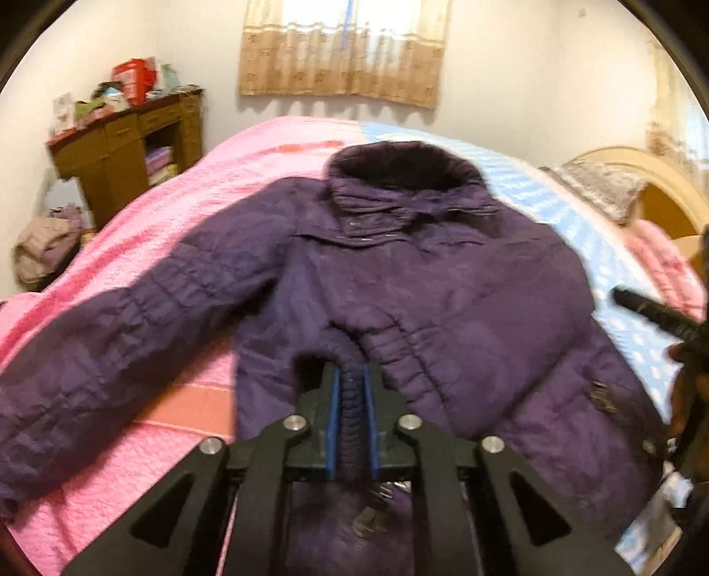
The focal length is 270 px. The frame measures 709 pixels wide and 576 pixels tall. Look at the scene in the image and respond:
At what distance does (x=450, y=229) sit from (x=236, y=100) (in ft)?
6.938

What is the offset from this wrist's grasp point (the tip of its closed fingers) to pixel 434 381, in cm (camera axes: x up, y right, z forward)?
(-0.7, 4.6, 0.5)

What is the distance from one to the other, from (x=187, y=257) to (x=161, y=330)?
0.080 metres

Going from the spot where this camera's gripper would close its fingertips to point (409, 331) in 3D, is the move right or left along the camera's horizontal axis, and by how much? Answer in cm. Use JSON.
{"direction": "right", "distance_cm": 3.6}

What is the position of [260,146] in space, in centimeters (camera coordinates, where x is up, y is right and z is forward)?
(34.8, -19.2, 51.8)

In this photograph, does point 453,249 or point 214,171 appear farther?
point 214,171

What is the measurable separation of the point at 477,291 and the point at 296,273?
0.142 m

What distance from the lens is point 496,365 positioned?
144 millimetres

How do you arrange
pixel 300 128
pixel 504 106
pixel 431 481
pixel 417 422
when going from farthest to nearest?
pixel 504 106 > pixel 300 128 > pixel 417 422 > pixel 431 481

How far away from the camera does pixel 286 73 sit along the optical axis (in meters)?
1.365

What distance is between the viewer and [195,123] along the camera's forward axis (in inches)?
57.86

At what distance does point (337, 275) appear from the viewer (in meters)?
0.208

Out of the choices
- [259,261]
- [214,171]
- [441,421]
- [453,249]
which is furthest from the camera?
[214,171]

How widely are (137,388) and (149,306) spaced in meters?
0.056

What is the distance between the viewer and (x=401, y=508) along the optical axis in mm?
108

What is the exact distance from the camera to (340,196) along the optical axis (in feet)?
0.972

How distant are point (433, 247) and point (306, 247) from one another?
5.03 inches

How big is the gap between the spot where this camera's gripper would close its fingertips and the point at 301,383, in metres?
0.028

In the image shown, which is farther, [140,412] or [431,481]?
[140,412]

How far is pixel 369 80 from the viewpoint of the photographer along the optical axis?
1413mm

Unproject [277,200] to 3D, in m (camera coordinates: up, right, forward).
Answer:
(0.116, -0.078, 0.287)

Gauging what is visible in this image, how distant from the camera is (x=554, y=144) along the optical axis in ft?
4.574

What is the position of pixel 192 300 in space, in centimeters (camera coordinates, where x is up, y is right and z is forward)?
(0.2, -10.4, 16.4)

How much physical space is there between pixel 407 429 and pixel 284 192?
0.296 m

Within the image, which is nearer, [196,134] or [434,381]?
[434,381]

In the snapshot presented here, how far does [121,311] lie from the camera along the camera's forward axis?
0.451ft

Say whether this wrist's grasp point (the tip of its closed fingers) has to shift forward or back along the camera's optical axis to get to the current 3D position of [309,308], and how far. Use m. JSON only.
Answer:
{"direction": "forward", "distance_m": 0.049}
